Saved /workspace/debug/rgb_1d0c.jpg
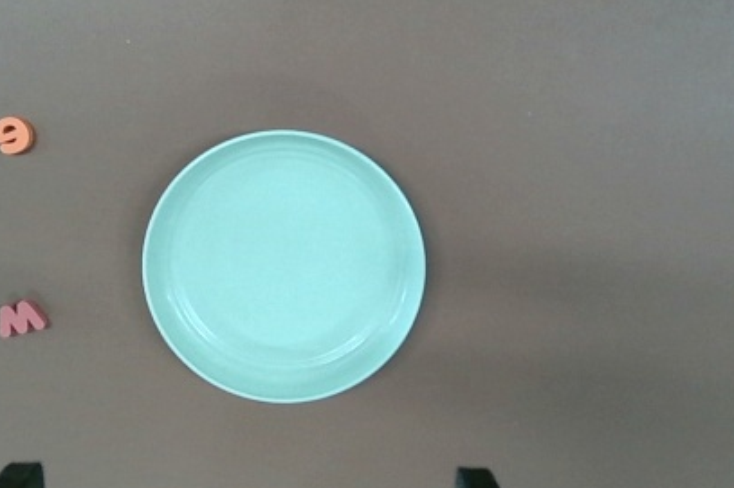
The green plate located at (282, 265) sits 51.0 cm from the camera.
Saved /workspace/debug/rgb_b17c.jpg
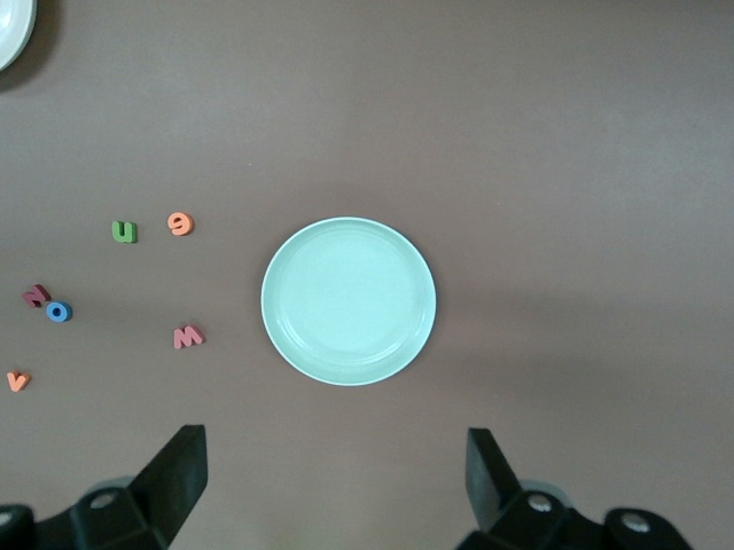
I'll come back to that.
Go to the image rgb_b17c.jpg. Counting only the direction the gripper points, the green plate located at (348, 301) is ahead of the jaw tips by 36.2 cm.
